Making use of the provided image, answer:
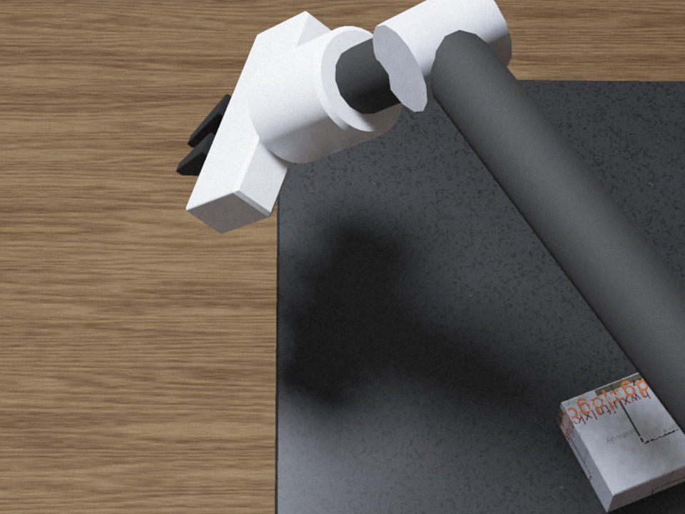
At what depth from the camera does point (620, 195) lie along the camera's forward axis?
1298 mm

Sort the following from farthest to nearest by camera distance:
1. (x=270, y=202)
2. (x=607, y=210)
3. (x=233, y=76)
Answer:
(x=233, y=76) → (x=270, y=202) → (x=607, y=210)

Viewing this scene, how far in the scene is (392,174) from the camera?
130.2 cm

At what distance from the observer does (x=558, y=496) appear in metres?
1.17

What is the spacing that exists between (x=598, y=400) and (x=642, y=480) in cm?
6.1

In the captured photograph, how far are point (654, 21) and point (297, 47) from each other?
1.60m

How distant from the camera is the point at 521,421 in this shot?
3.941 feet

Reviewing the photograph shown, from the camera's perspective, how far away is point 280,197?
50.77 inches

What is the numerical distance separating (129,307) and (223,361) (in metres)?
0.14

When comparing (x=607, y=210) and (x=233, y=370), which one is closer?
(x=607, y=210)

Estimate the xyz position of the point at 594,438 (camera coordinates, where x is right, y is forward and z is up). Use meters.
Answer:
(0.161, 1.166, -0.116)

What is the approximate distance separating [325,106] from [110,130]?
4.804 feet

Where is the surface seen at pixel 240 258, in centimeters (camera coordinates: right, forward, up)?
(-13.1, 235.7, -0.2)

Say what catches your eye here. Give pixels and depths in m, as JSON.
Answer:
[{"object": "box", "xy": [623, 441], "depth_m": 1.165}]

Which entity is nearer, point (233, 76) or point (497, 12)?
point (497, 12)

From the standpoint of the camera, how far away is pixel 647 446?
1.16 meters

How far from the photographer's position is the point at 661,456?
1160 millimetres

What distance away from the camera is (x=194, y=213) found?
1.10 m
